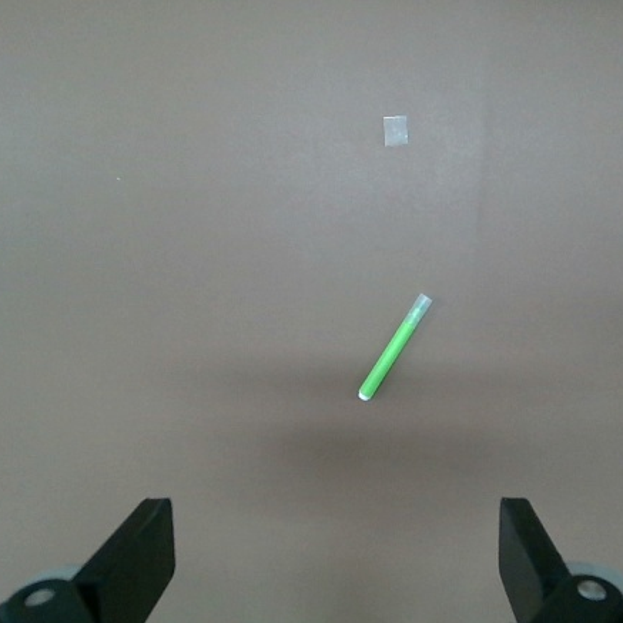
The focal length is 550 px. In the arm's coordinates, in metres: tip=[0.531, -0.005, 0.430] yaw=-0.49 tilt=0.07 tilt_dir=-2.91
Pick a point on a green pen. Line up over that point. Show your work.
Green pen: pixel (422, 302)
Spot straight below the gripper: (384, 304)
Error right in the image: about 0.041 m
Error up in the image: about 0.002 m
Image right, in the arm's axes = (cos(yaw), sin(yaw)) = (cos(-0.49), sin(-0.49)) = (0.882, -0.471)
Image up, in the arm's axes = (-sin(yaw), cos(yaw)) = (0.471, 0.882)
Move = error right * image right + error up * image up = 0.041 * (0.882, -0.471) + 0.002 * (0.471, 0.882) = (0.037, -0.018) m
Target = tip + move = (0.531, -0.005) + (0.037, -0.018) = (0.568, -0.023) m
Distance to move = sqrt(0.037^2 + (-0.018)^2) = 0.041 m
Already lined up (within 0.02 m)? 0.041 >= 0.02, so no
